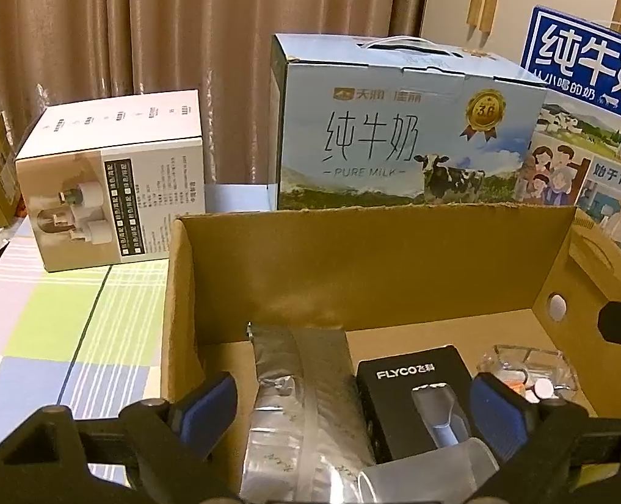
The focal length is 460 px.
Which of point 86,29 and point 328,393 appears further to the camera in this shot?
point 86,29

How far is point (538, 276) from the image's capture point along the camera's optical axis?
396 mm

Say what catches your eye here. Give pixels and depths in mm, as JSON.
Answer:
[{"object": "dark blue milk carton", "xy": [611, 126], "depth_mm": 434}, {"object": "tablecloth", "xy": [49, 321], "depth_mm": 373}, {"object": "silver foil pouch", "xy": [299, 407], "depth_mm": 257}, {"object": "light blue milk carton", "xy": [403, 138], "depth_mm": 421}, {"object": "white appliance box", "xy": [116, 187], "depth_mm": 388}, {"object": "open cardboard box", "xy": [367, 253], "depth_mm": 340}]

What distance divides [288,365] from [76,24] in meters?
1.314

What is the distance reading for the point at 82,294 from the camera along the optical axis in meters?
0.404

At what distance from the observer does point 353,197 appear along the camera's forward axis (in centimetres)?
45.6

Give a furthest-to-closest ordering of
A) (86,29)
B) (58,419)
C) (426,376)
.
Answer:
(86,29) > (426,376) > (58,419)

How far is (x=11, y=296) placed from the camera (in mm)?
390

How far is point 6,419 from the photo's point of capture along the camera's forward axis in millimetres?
289

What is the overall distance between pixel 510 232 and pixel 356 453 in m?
0.222

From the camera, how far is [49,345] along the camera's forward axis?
35.3 centimetres

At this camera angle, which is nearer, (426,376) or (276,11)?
(426,376)

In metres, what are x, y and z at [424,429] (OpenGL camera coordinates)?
(0.071, -0.114, -0.269)

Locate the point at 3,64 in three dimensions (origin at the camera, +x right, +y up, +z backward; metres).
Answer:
(-0.982, 0.591, -1.111)

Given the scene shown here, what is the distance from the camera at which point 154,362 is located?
1.163 feet

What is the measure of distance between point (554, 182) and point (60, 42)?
4.415 ft

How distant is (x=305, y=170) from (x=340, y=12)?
3.179 feet

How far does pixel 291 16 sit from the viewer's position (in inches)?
46.66
